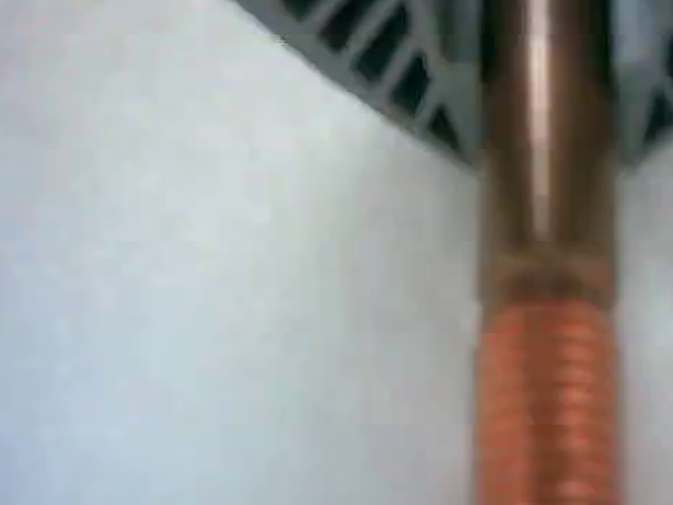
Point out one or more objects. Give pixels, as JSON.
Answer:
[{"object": "bolt", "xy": [548, 416]}]

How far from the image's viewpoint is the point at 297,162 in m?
0.109

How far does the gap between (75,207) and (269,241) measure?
0.117ft

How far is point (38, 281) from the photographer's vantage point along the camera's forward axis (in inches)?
5.17

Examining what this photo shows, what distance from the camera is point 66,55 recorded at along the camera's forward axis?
108mm

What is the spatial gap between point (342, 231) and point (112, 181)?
0.041 metres

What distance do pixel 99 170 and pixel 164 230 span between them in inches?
0.58

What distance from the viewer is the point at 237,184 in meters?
0.113

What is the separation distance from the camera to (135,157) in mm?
114

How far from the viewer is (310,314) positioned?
4.94 inches

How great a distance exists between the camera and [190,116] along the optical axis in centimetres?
10.9

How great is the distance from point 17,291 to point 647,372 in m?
0.125

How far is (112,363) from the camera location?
14.1 centimetres

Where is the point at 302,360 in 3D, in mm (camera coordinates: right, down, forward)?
(-7, 22, 133)

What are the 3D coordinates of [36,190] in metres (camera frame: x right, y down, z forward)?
(-0.054, -0.011, 0.121)
